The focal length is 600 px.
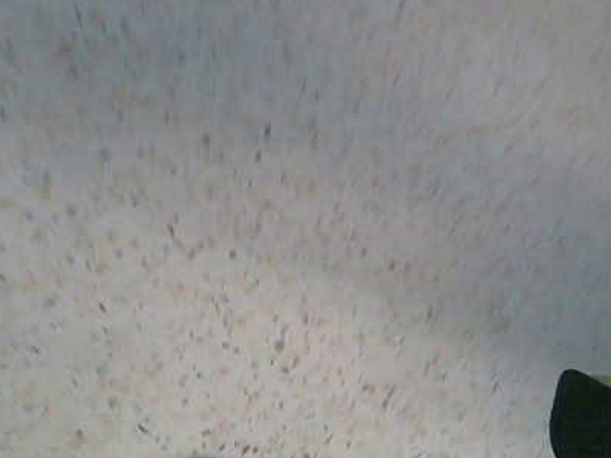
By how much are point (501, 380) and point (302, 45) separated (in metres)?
0.177

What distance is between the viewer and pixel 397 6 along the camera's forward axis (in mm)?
282

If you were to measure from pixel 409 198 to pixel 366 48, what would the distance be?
7.1 cm

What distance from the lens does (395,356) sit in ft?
0.847

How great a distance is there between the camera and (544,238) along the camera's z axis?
312mm

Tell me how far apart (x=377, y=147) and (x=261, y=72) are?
0.063 metres

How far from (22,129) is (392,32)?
0.172 m

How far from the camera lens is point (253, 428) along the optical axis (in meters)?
0.223

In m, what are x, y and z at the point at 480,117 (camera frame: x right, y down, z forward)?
(0.086, -0.056, 0.300)

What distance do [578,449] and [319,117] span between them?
181 mm

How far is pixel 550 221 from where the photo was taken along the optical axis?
1.035ft

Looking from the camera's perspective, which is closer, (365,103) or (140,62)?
(140,62)

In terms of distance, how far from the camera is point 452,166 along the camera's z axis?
287mm

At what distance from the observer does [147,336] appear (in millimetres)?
207

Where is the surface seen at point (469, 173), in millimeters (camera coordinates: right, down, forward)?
(78, -27, 292)

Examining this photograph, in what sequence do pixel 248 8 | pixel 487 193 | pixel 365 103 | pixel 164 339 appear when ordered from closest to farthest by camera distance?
pixel 164 339
pixel 248 8
pixel 365 103
pixel 487 193

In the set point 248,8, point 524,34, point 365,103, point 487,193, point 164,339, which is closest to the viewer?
point 164,339

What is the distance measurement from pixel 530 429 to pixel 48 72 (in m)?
0.261

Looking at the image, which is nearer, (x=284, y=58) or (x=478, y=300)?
(x=284, y=58)

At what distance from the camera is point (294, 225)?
9.49 inches

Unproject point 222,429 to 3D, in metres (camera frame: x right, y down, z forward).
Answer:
(-0.030, 0.072, 0.217)

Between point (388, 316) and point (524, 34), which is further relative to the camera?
point (524, 34)

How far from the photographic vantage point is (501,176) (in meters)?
0.302
